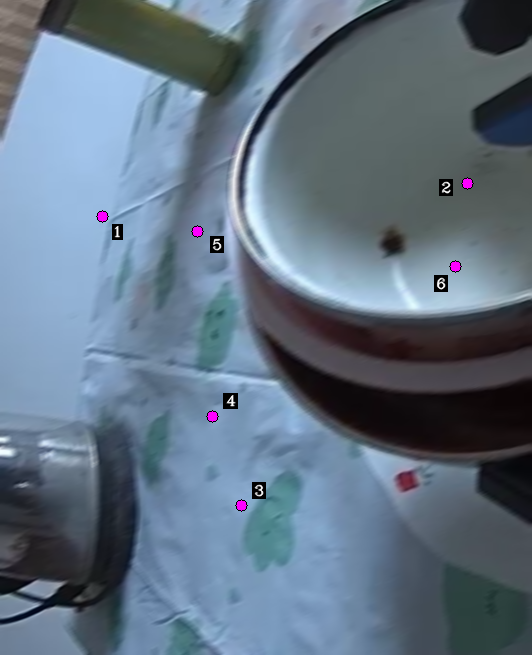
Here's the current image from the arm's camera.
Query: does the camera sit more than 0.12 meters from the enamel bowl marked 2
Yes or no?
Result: Yes.
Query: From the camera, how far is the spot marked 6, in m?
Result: Looks like 0.144 meters.
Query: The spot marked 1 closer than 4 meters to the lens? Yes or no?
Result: Yes.
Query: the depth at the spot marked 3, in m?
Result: Its depth is about 0.353 meters.
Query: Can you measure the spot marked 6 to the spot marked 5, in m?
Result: Just about 0.361 meters.
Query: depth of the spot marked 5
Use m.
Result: Roughly 0.484 meters from the viewpoint.
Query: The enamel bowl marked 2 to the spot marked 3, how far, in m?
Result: approx 0.261 meters
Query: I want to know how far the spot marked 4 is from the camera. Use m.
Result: The spot marked 4 sits about 0.401 meters away.
